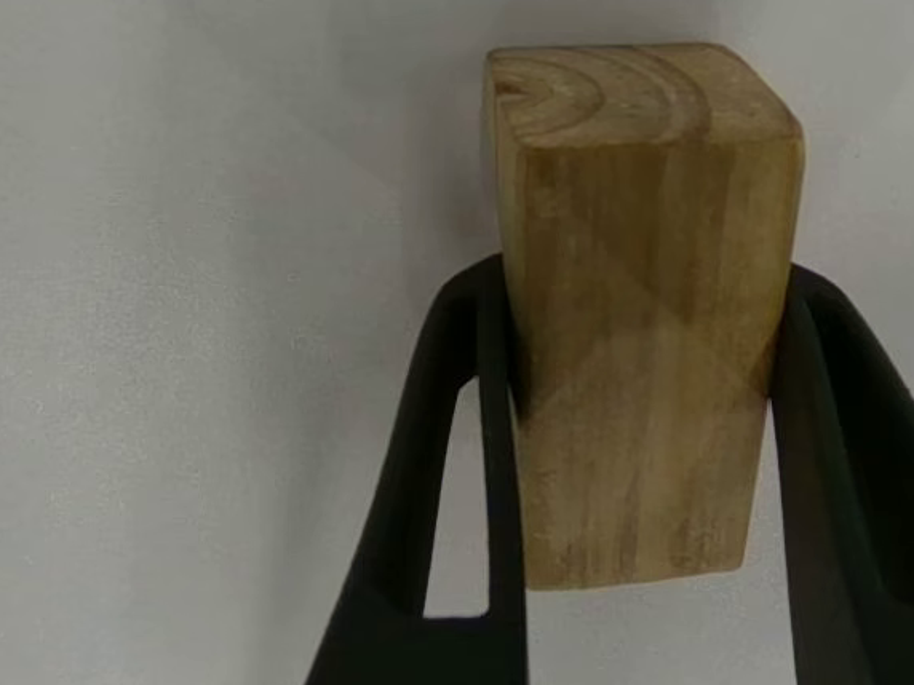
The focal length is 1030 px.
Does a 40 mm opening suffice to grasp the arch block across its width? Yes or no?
Yes.
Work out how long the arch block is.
62 mm.
